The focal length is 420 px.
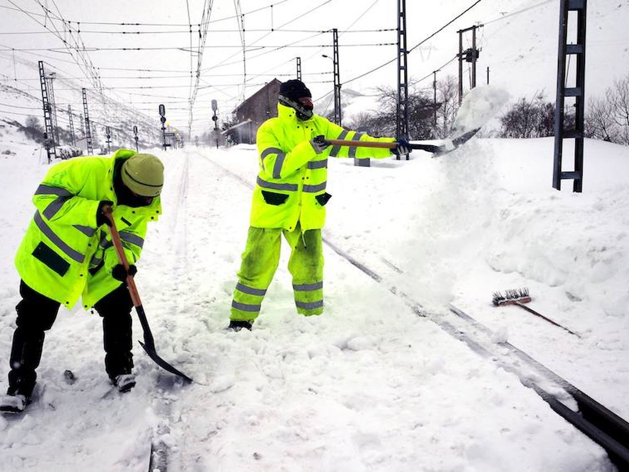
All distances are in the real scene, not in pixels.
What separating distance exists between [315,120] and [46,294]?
249cm

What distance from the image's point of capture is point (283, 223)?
365 cm

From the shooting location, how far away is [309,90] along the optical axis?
3.68 m

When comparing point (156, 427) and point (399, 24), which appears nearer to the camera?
point (156, 427)

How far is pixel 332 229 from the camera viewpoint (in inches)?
294

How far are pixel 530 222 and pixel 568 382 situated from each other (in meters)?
2.95

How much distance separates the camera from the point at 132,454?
2.30 m

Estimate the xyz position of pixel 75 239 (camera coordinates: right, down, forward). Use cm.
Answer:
(-146, 2, 261)

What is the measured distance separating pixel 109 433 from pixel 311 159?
7.45 ft

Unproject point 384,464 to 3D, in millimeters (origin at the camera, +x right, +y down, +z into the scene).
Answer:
(346, 1120, 2077)

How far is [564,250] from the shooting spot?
14.3 ft

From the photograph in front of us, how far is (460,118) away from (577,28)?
417 cm

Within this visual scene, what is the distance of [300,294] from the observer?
12.6 ft

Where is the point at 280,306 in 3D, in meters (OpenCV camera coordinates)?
(-0.33, 0.70, 4.23)

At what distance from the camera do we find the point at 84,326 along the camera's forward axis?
12.6 ft

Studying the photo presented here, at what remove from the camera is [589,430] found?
2193mm

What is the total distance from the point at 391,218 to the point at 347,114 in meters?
65.3

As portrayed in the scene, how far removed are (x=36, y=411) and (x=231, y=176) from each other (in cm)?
1330

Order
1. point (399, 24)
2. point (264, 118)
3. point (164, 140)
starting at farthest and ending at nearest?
point (264, 118) > point (164, 140) > point (399, 24)

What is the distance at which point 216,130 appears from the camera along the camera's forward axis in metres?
44.6

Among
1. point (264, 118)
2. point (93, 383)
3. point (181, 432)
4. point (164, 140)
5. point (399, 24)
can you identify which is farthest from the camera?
point (264, 118)

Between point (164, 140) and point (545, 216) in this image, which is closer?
point (545, 216)

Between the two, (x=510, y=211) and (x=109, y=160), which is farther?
(x=510, y=211)
